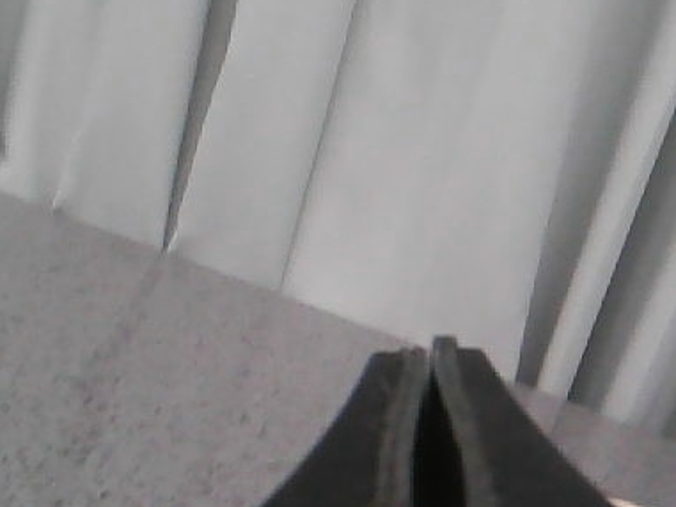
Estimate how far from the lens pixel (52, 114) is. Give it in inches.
~25.8 in
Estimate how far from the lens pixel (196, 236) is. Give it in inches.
~25.8 in
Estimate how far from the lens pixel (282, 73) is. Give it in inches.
~24.0 in
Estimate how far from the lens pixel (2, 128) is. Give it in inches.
~26.3 in
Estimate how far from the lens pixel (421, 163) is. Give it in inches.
~24.9 in
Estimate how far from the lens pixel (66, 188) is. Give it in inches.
~26.0 in
